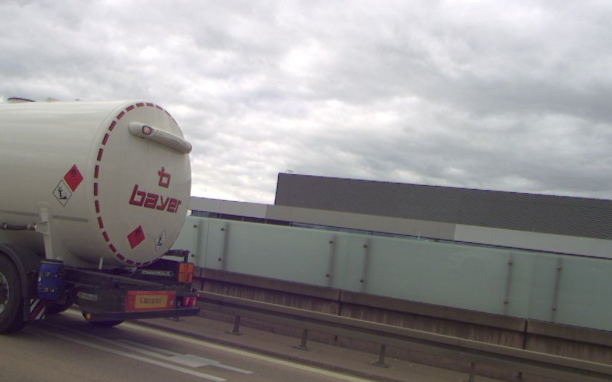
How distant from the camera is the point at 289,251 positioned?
11424mm

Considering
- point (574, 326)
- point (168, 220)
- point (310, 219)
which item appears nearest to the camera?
point (168, 220)

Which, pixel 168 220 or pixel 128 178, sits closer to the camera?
pixel 128 178

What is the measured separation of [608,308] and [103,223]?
7.42m

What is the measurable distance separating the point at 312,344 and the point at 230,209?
58.9 metres

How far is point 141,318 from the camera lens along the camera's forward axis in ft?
22.5

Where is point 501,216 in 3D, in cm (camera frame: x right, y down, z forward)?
(2097, 290, 6896)

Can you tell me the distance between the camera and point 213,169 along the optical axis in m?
8.63

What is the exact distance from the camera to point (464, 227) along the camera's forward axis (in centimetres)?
6215

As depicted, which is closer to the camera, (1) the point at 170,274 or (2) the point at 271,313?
(1) the point at 170,274

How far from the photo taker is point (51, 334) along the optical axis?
716cm

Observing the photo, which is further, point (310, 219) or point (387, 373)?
point (310, 219)

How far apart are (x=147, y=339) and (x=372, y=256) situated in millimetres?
4275

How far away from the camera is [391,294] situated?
1060cm

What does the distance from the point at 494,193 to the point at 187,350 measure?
6497cm

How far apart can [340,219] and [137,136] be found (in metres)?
58.7

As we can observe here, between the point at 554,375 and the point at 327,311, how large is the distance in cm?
391

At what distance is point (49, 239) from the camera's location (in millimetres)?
7708

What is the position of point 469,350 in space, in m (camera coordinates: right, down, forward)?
(2.31, 2.21, 8.76)

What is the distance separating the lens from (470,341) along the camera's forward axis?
342 inches

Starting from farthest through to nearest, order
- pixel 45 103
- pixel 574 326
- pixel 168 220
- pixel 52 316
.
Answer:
pixel 574 326 → pixel 45 103 → pixel 168 220 → pixel 52 316

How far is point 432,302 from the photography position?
33.9 feet

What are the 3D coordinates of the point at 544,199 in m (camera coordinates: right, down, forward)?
(25.02, 1.07, 68.24)
